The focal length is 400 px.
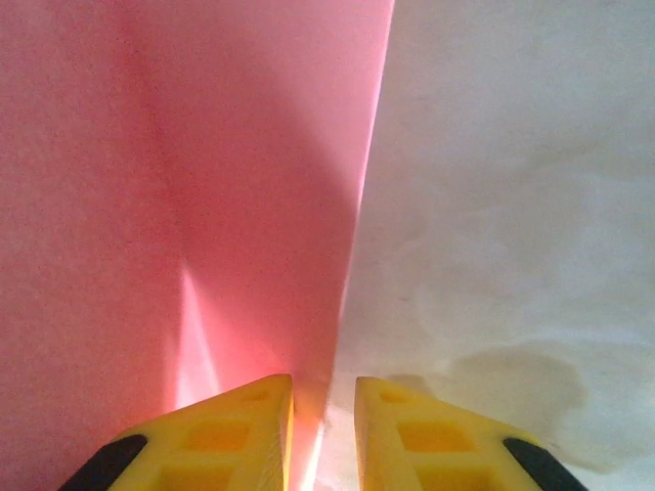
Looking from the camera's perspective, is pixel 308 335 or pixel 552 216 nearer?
pixel 552 216

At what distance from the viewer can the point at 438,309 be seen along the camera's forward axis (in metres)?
0.09

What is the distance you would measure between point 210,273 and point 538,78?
0.09m

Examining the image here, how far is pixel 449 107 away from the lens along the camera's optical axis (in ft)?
0.25

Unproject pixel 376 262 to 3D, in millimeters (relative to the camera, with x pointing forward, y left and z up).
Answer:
(91, -12, -3)

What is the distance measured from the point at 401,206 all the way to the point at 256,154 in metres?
0.04

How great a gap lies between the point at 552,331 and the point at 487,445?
0.096ft

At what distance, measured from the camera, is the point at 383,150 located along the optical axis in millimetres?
83

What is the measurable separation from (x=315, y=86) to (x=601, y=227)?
0.06 m

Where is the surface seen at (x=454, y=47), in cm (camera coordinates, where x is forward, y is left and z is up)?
(7.3, -2.4, 3.7)

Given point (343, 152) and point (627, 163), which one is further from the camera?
point (343, 152)

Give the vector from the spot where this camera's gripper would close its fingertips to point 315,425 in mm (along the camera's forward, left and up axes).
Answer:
(16, 2, -14)

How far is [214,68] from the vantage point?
3.59 inches

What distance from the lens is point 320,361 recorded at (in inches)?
4.08

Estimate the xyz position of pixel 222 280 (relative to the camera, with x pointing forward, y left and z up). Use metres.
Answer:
(0.107, 0.026, -0.008)

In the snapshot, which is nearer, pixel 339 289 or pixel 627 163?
pixel 627 163

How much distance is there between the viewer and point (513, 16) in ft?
0.22

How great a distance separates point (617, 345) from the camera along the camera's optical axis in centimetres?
7.4

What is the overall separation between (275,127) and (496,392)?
76 mm

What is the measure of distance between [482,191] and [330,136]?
0.03 m

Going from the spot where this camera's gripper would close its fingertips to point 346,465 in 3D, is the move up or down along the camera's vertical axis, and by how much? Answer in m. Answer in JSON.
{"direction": "down", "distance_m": 0.025}

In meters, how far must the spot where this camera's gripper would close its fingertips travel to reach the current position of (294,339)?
0.02

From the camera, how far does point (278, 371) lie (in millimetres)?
109

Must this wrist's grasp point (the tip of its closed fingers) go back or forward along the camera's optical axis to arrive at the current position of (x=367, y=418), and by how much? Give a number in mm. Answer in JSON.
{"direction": "back", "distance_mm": 21}

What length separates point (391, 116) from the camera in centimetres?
8.1
